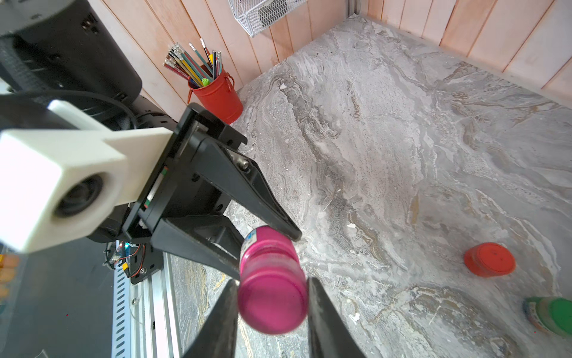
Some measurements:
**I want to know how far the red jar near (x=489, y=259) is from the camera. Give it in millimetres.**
230 mm

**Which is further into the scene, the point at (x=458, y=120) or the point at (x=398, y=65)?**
the point at (x=398, y=65)

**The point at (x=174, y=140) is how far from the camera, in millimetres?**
129 mm

